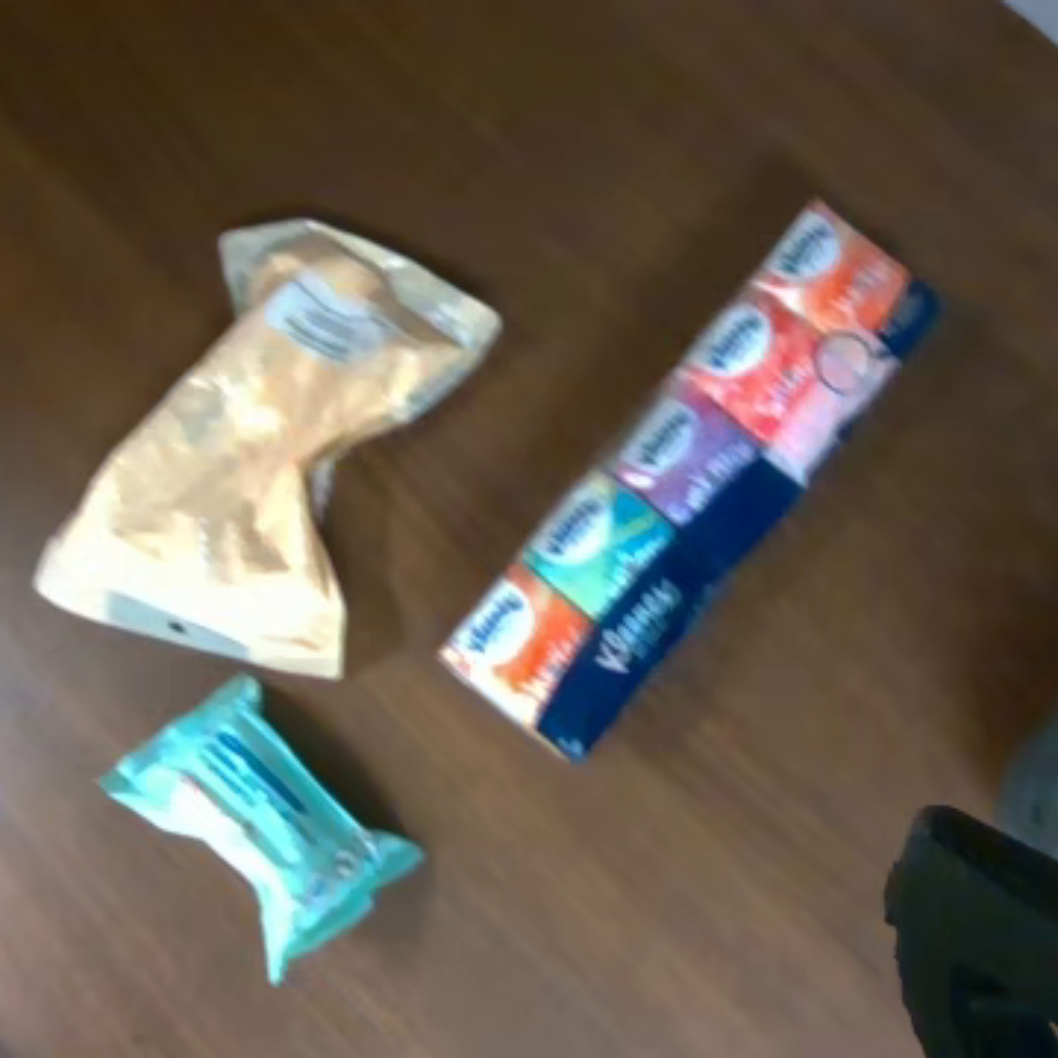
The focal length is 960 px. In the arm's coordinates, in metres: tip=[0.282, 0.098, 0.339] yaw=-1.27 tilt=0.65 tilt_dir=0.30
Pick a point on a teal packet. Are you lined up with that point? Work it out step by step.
Teal packet: pixel (216, 783)
Spot straight below the gripper: (430, 752)
Offset right in the image ≈ -0.090 m
Offset up in the image ≈ -0.012 m
Image right, in the arm's axes = (cos(yaw), sin(yaw)) = (cos(-1.27), sin(-1.27)) = (0.296, -0.955)
Image up, in the arm's axes = (-sin(yaw), cos(yaw)) = (0.955, 0.296)
Move = offset right · image right + offset up · image up = -0.090 · (0.296, -0.955) + (-0.012) · (0.955, 0.296) = (-0.038, 0.082) m
Goal = tip + move = (0.282, 0.098) + (-0.038, 0.082) = (0.244, 0.180) m
Distance to move = √((-0.038)² + 0.082²) = 0.090 m
Lined up (within 0.02 m)? 0.090 ≥ 0.02, so no
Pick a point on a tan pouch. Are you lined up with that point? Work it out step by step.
Tan pouch: pixel (183, 556)
Spot straight below the gripper: (430, 752)
Offset right in the image ≈ -0.111 m
Offset up in the image ≈ 0.086 m
Image right, in the arm's axes = (cos(yaw), sin(yaw)) = (cos(-1.27), sin(-1.27)) = (0.296, -0.955)
Image up, in the arm's axes = (-sin(yaw), cos(yaw)) = (0.955, 0.296)
Move = offset right · image right + offset up · image up = -0.111 · (0.296, -0.955) + 0.086 · (0.955, 0.296) = (0.049, 0.131) m
Goal = tip + move = (0.282, 0.098) + (0.049, 0.131) = (0.331, 0.229) m
Distance to move = √(0.049² + 0.131²) = 0.140 m
Lined up (within 0.02 m)? 0.140 ≥ 0.02, so no
